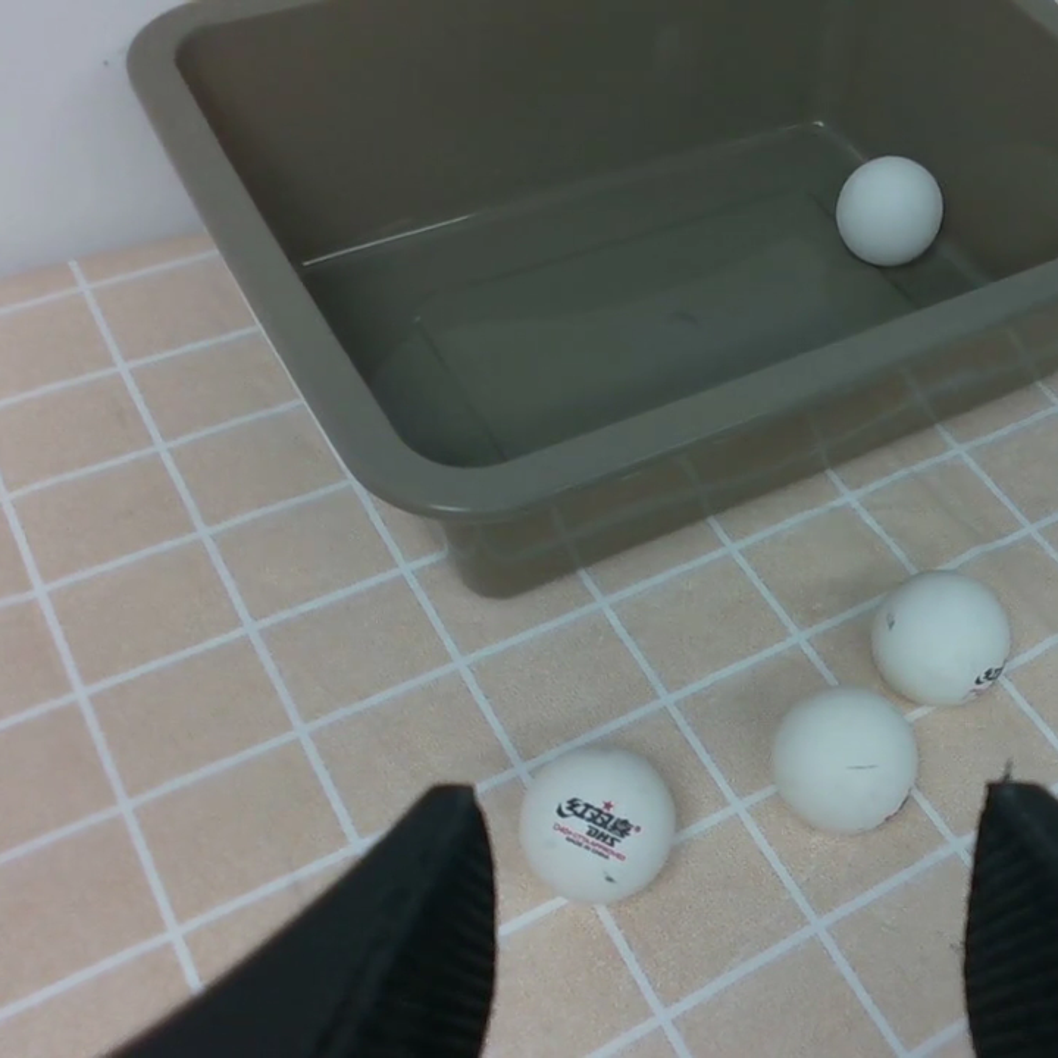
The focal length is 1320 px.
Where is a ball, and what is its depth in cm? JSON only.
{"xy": [594, 810], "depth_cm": 31.7}
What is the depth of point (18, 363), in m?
0.435
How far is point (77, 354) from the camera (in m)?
0.441
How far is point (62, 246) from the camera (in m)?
0.480
